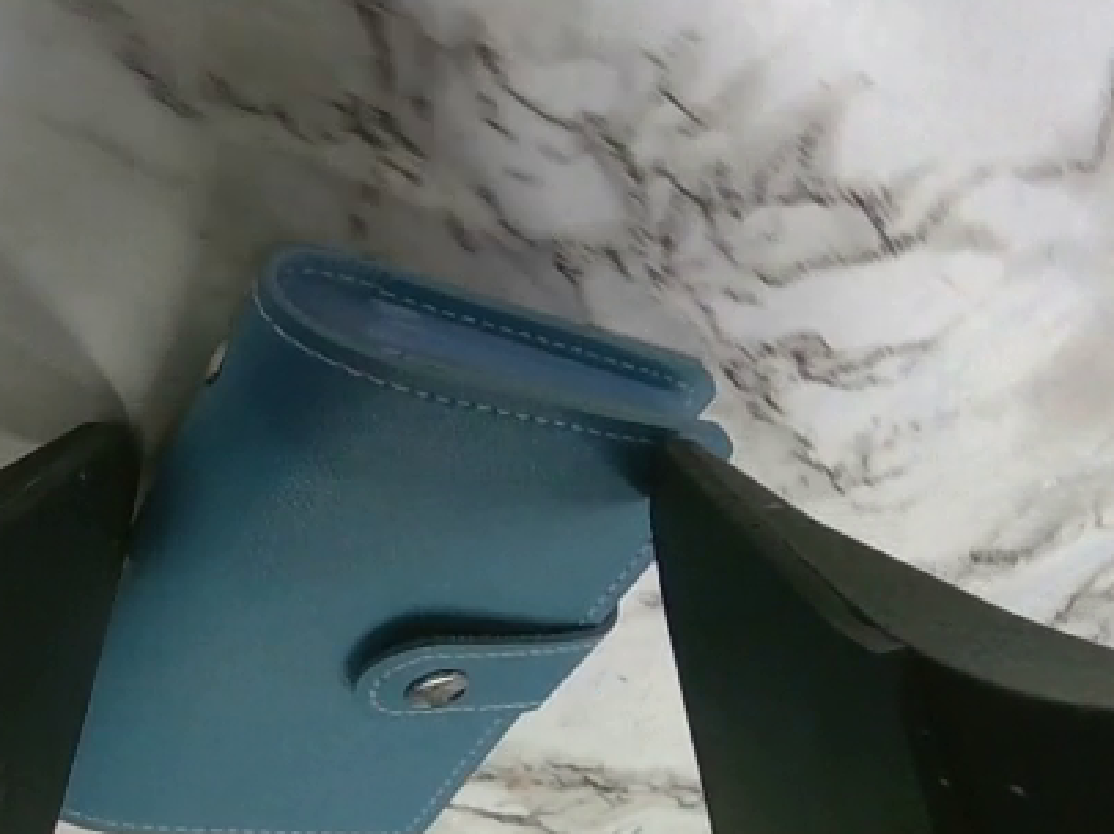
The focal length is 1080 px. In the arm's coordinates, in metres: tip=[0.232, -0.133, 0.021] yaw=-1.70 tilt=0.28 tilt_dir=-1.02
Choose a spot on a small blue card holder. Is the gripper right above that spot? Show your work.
Small blue card holder: at (393, 536)
Going straight down, the gripper lands at: (381, 464)
Error right in the image ≈ 0.000 m
Error up in the image ≈ -0.004 m
Image right, in the arm's axes = (cos(yaw), sin(yaw)) = (cos(-1.70), sin(-1.70)) = (-0.129, -0.992)
Image up, in the arm's axes = (-sin(yaw), cos(yaw)) = (0.992, -0.129)
Move = error right * image right + error up * image up = 0.000 * (-0.129, -0.992) + (-0.004) * (0.992, -0.129) = (-0.004, 0.001) m
Goal = tip + move = (0.232, -0.133) + (-0.004, 0.001) = (0.228, -0.132) m
Length of the move = sqrt((-0.004)^2 + 0.001^2) = 0.004 m
Lined up (within 0.02 m)? 0.004 < 0.02, so yes
